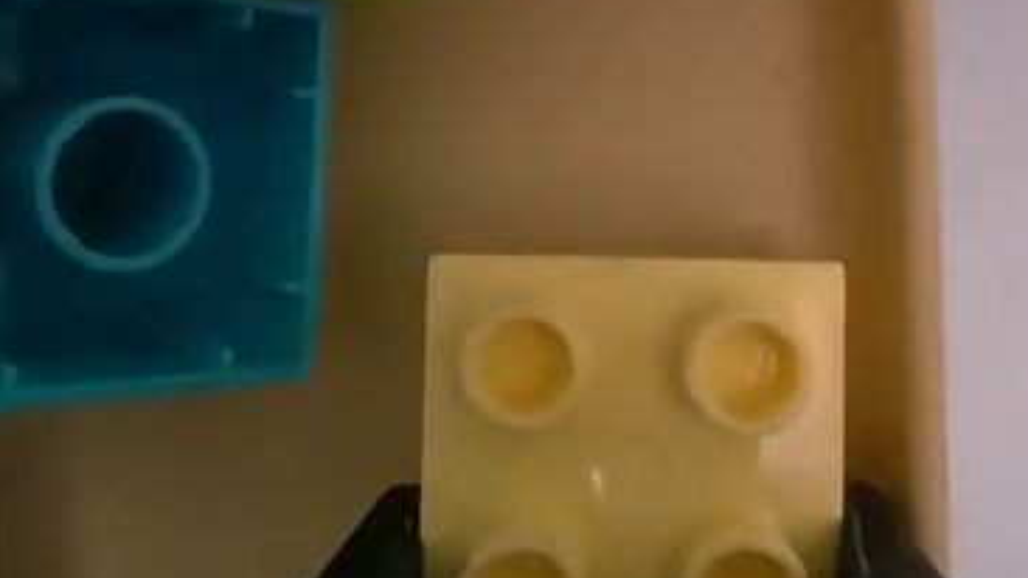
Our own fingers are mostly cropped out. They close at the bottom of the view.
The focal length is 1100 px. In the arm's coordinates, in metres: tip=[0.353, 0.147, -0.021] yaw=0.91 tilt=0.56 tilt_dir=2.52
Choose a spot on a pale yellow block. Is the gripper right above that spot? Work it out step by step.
Pale yellow block: pixel (630, 416)
Spot straight below the gripper: (608, 551)
Error right in the picture ≈ 0.002 m
Error up in the picture ≈ 0.014 m
Picture right, in the arm's axes = (cos(yaw), sin(yaw)) = (cos(0.91), sin(0.91)) = (0.614, 0.790)
Picture up, in the arm's axes = (-sin(yaw), cos(yaw)) = (-0.790, 0.614)
Move = error right × picture right + error up × picture up = 0.002 × (0.614, 0.790) + 0.014 × (-0.790, 0.614) = (-0.010, 0.010) m
Target = tip + move = (0.353, 0.147) + (-0.010, 0.010) = (0.343, 0.157) m
Length of the move = √((-0.010)² + 0.010²) = 0.014 m
Lined up (within 0.02 m)? 0.014 < 0.02, so yes
